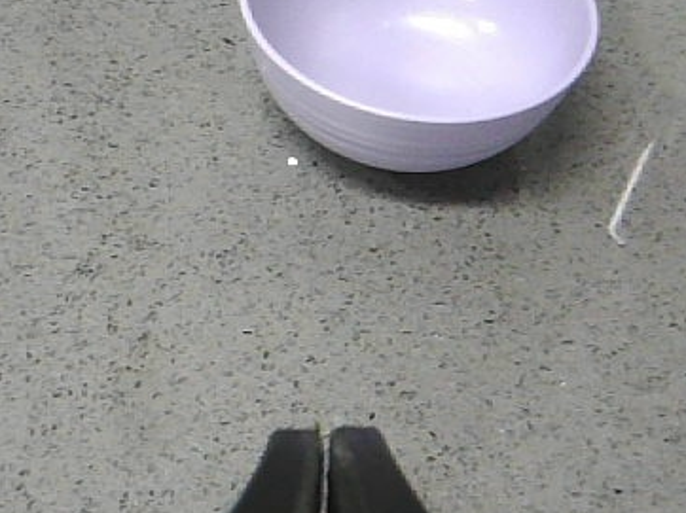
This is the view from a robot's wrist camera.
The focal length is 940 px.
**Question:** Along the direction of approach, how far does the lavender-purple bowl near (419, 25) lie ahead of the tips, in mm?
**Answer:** ~314 millimetres.

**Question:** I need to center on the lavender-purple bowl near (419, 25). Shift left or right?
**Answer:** Right.

